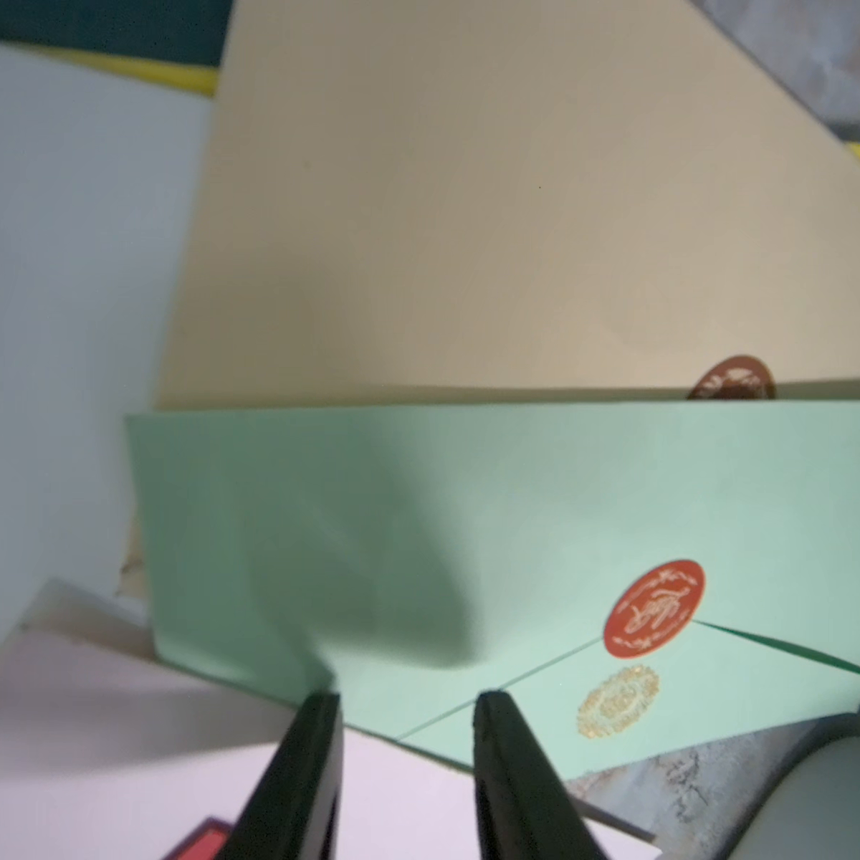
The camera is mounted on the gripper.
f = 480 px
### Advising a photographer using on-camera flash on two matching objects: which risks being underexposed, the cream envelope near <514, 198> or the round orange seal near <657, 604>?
the round orange seal

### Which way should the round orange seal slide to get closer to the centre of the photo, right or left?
left

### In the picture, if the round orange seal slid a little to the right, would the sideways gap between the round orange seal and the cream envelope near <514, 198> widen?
yes

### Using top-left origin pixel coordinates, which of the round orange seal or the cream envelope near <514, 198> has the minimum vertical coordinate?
the cream envelope

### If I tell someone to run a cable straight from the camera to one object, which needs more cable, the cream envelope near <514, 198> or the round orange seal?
the round orange seal

